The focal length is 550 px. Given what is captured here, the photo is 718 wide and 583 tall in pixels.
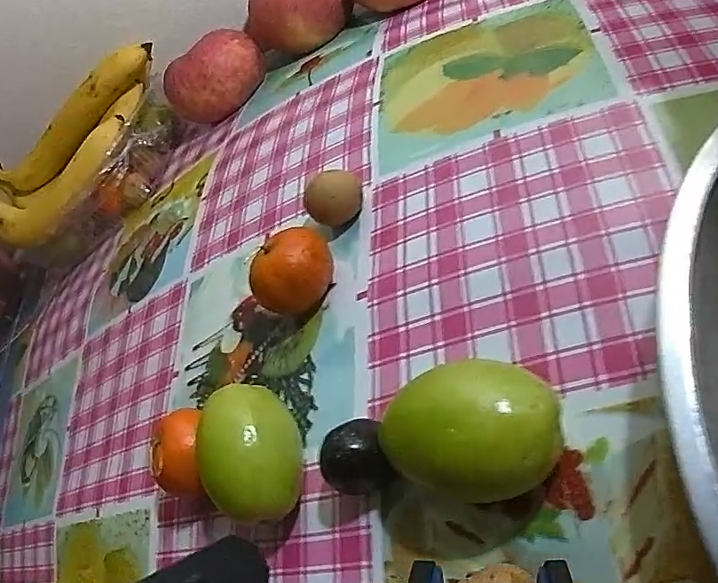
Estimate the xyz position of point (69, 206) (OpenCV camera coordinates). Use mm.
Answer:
(-241, -84, 406)

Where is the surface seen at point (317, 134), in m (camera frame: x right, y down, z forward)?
(-0.026, -0.090, 0.303)

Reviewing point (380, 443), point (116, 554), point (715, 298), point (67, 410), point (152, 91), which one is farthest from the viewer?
point (152, 91)

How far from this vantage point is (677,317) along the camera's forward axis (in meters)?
0.112

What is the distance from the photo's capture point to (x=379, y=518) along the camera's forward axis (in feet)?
0.542

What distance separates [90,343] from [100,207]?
0.125 meters

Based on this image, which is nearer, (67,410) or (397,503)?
(397,503)

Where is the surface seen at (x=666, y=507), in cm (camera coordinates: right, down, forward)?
(8.0, 5.4, 11.8)

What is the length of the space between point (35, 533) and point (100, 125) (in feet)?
1.012

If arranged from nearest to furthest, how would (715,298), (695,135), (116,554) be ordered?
(715,298)
(695,135)
(116,554)

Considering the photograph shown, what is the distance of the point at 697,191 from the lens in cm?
12.6

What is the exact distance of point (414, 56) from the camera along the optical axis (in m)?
0.300

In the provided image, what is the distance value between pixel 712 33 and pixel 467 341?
0.189 m

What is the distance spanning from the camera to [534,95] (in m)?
0.228

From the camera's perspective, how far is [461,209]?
21.3 centimetres

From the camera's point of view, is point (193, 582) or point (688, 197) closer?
point (193, 582)

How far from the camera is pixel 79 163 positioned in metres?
0.398

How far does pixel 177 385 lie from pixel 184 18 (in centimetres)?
33.6

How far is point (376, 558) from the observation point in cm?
15.8

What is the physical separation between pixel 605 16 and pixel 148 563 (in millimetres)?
348

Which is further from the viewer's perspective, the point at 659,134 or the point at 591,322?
the point at 659,134

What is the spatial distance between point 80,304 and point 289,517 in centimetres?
30.1

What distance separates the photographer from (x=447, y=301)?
193 mm
